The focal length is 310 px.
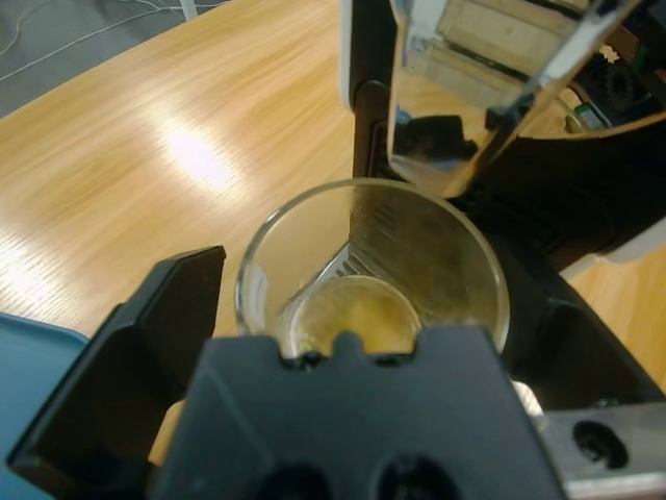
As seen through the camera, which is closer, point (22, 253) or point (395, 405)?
point (395, 405)

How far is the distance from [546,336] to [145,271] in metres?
0.212

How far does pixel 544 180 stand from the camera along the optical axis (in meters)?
0.076

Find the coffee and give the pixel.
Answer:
[354,318]

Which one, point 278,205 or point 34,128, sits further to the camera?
point 34,128

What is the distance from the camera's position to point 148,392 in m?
0.078

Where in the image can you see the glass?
[372, 272]

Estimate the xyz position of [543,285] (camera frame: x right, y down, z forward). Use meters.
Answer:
(0.051, 0.004, 0.077)

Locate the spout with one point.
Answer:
[459,115]

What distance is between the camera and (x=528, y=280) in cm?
8.1

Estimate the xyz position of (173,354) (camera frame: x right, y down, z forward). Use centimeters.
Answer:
(-4.5, 2.3, 8.3)

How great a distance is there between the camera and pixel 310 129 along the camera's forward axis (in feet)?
0.844

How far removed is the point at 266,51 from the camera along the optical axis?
0.303m

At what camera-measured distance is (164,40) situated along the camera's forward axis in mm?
309

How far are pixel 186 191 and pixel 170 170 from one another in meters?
0.026

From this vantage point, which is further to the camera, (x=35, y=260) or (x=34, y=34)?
(x=34, y=34)

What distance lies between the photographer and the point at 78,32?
1591 mm

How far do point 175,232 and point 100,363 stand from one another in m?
0.163

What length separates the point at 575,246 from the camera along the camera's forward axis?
8.5 cm

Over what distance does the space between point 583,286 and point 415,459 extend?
8.62 inches
